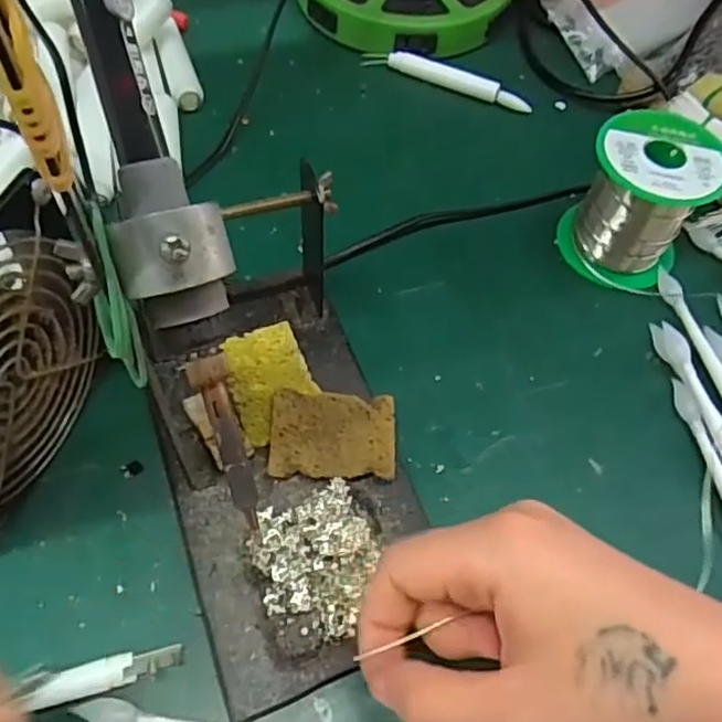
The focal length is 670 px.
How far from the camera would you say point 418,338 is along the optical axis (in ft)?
1.165

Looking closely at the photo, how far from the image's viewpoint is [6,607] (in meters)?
0.274

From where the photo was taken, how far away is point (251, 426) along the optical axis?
0.999ft

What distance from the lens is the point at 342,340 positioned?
0.339m

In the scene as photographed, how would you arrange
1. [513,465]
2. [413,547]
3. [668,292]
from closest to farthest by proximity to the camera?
1. [413,547]
2. [513,465]
3. [668,292]

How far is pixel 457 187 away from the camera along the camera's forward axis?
41.6 cm

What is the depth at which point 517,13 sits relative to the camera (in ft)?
1.603

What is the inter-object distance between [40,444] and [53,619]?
2.90 inches

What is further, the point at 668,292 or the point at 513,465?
the point at 668,292

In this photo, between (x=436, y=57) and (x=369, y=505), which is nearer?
(x=369, y=505)

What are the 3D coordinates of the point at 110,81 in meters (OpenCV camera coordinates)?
(-0.065, -0.073, 0.175)

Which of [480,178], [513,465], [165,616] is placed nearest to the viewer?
[165,616]

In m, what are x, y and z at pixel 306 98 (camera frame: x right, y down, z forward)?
(-0.036, -0.173, 0.442)

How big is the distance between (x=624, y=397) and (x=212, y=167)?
0.267m

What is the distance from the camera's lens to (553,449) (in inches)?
12.90

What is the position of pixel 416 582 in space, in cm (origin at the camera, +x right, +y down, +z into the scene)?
(1.8, 7.0, 21.2)

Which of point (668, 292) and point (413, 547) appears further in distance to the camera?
point (668, 292)

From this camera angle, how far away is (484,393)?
0.340 meters

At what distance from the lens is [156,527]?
0.295 meters

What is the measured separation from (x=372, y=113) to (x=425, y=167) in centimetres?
5.5

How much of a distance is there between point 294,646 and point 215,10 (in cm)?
42.7

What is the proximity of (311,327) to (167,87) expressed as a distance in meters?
0.199

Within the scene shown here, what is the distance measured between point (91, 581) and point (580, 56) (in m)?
0.444
